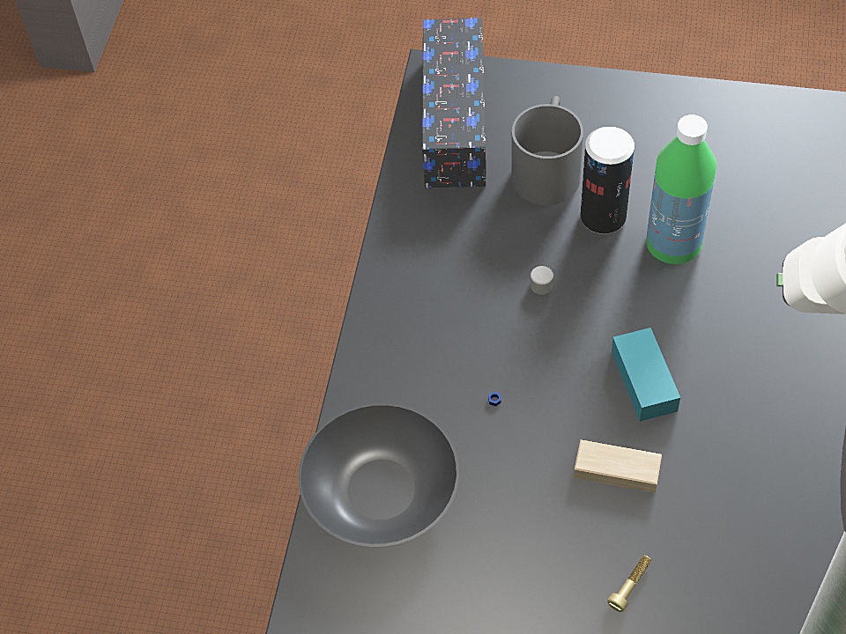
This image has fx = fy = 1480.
[request] The cylinder located at column 541, row 280: less than 4 m from camera? (Y/N)
[reply] Y
[request] In three-dimensional space, how far apart are the cylinder located at column 541, row 280 and the spot at pixel column 452, row 52, in m?
[reply] 0.32
[request] Which one is more distant from the lens: the box located at column 453, row 103 or the spot at pixel column 571, row 60?
[reply] spot at pixel column 571, row 60
[request] Estimate the distance between the camera and the bowl located at column 378, row 475. Measure in m.
[reply] 1.54
[request] Is the spot at pixel column 452, row 52 in front of the spot at pixel column 340, row 538, as seen from the camera? (Y/N)
[reply] N
[request] If I'm looking through this camera, how far away is the bottle located at column 681, row 194, in m?
[reply] 1.57
[request] Guess how far the spot at pixel column 468, row 519 is from the lens. Measure in m.
[reply] 1.51
